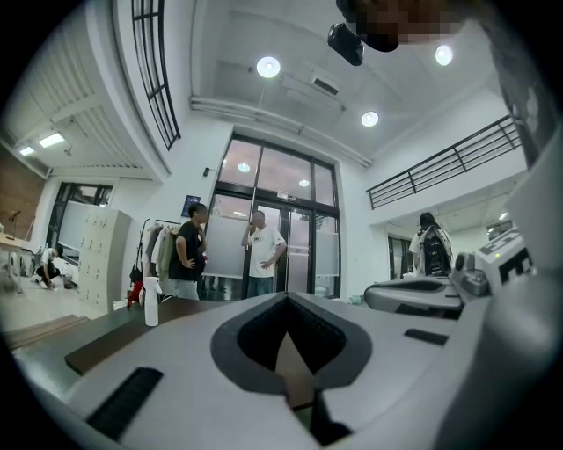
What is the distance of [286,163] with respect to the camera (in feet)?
11.811

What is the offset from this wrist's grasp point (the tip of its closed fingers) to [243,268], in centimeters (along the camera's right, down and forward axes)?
(-84.8, 82.3, 250.3)

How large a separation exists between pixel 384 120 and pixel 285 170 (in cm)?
355.9

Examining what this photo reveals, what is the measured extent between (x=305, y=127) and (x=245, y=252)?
362.8 cm

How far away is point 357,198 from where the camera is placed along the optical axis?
3942mm

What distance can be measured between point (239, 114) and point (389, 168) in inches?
192.24

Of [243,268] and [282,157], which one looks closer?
[243,268]

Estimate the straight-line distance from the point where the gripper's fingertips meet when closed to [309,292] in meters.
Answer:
3.286

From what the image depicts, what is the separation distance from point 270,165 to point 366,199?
10.981 ft

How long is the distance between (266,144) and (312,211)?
7.775ft

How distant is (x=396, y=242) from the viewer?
480.3 cm

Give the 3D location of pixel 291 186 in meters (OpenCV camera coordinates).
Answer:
(0.204, -1.055, 3.462)

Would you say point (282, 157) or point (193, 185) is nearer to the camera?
point (193, 185)

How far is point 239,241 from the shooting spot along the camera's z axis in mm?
2707

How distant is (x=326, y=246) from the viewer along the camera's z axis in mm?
3456

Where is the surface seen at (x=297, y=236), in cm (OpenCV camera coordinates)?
(33.4, 26.0, 319.2)

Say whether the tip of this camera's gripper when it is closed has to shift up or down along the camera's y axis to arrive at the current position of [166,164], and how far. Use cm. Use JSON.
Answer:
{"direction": "up", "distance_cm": 124.1}

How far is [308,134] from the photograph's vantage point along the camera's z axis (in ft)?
11.281

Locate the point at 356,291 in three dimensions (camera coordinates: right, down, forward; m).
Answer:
(2.017, 1.815, 3.213)

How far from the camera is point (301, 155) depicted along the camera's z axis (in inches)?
152.35

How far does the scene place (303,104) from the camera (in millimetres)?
2920

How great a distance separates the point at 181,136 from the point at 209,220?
2248 millimetres

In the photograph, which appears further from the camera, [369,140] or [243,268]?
[369,140]

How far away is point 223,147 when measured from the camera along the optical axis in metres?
2.724

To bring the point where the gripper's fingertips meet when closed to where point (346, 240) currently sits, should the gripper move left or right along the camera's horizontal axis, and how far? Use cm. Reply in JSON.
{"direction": "right", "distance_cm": 168.4}
